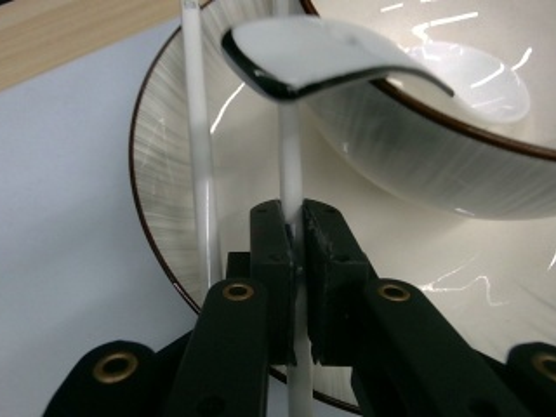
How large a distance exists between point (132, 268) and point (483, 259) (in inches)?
4.88

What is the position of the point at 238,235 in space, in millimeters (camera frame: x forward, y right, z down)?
(120, -13, 9)

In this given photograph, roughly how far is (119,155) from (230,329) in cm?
11.9

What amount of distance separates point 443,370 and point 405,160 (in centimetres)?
4.9

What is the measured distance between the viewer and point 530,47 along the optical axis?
13.9 centimetres

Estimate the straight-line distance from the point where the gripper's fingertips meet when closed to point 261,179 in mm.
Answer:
36

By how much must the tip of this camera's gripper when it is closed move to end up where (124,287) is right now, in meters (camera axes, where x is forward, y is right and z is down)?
(0.018, -0.059, 0.021)

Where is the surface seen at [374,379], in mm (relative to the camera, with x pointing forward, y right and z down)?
(66, 17, 30)

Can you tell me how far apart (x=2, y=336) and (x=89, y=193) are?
5.8cm

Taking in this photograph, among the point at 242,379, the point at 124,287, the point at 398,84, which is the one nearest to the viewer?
the point at 242,379

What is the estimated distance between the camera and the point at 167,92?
0.436 ft

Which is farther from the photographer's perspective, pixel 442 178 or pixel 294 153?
pixel 294 153

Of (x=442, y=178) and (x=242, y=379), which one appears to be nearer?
(x=242, y=379)

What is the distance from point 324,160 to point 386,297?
0.285 feet

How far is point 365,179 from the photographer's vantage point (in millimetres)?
145

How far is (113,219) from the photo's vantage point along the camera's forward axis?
14.2cm

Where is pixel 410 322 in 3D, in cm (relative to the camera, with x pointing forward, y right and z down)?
(6.2, 2.1, 1.8)

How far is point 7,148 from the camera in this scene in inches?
6.05

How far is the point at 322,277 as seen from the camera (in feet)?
0.25

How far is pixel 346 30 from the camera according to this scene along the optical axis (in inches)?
2.69

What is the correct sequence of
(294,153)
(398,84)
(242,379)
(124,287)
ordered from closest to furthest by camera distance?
(242,379), (398,84), (294,153), (124,287)

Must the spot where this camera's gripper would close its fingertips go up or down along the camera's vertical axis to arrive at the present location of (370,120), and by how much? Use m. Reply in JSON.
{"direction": "up", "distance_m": 0.027}

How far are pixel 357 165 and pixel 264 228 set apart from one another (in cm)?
3.6

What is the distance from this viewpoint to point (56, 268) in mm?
133

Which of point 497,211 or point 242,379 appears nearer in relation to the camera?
point 242,379

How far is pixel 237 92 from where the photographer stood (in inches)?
6.18

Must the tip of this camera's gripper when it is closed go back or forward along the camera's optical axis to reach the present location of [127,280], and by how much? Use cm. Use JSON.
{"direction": "forward", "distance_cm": 1.9}
